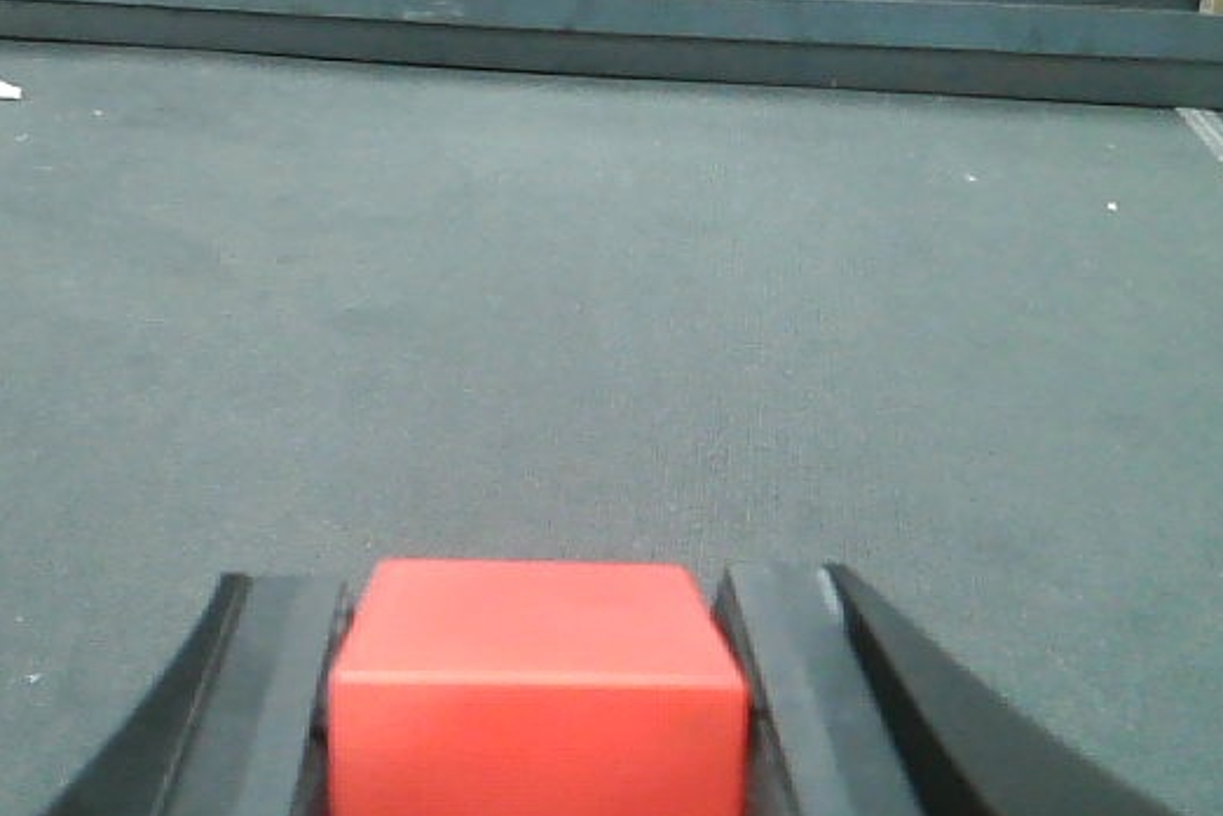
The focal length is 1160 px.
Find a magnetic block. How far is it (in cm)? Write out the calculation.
Pixel: (537, 721)
Opposite edges: (329, 746), (743, 746)
Size in pixels = 743 - 329 = 414 px
Real size ≈ 3.3 cm
Distance from the camera = focal length * real size / size in pixels = 1160 * 3.3 / 414 = 9.2 cm
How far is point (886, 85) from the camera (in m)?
0.997
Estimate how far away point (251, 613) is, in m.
0.105
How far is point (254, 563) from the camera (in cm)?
50.5
